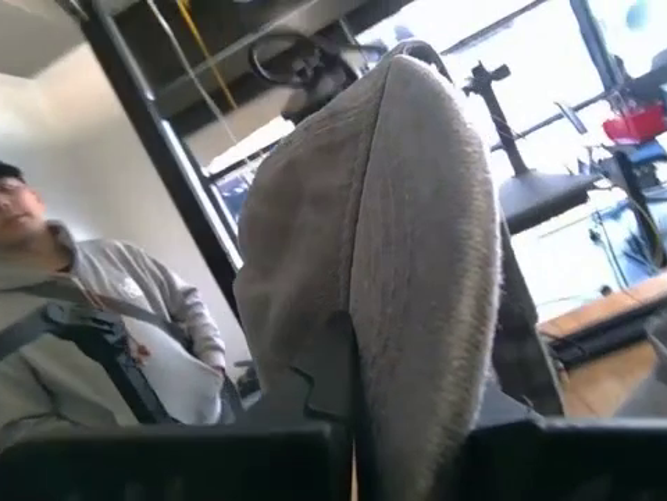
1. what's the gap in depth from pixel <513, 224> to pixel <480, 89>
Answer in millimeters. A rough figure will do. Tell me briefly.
It's 391 millimetres farther away.
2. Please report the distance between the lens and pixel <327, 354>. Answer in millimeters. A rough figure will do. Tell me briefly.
79 millimetres from the camera.
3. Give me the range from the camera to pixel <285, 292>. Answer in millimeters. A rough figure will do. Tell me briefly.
It's 128 millimetres away.
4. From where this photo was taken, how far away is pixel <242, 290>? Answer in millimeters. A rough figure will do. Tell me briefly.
That's 143 millimetres.
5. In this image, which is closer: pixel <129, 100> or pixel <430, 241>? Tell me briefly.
Closer: pixel <430, 241>
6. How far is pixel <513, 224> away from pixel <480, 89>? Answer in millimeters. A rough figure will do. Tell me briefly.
Close to 641 millimetres.
